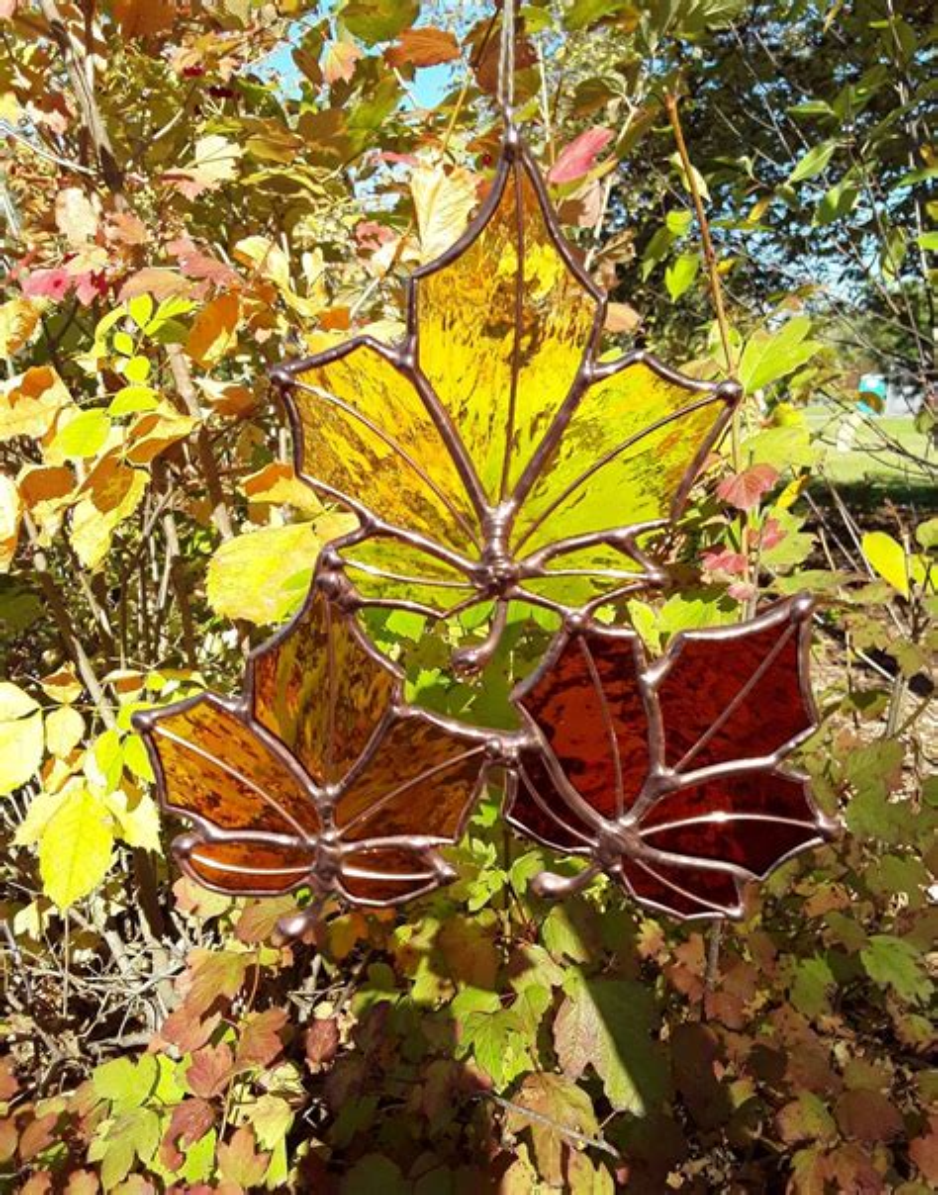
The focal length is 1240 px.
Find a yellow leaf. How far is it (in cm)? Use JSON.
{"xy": [268, 568], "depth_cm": 56.6}
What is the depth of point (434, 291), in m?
0.38
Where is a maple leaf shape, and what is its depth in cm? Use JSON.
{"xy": [497, 430], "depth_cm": 40.0}
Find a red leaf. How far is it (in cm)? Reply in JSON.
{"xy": [675, 770], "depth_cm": 38.7}
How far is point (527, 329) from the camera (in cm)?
38.7
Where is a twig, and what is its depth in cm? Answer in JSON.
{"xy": [705, 234], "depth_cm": 55.3}
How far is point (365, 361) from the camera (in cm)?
38.7
